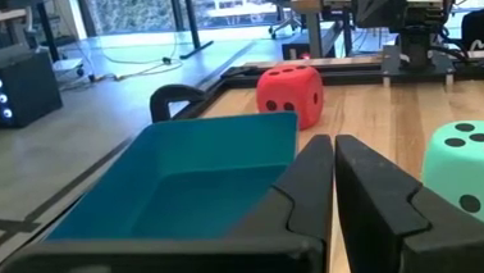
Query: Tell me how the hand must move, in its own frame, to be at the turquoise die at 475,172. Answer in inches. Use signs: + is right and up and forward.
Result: (+5.1, -5.0, +7.4)
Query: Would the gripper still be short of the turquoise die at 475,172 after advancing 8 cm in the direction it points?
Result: Yes.
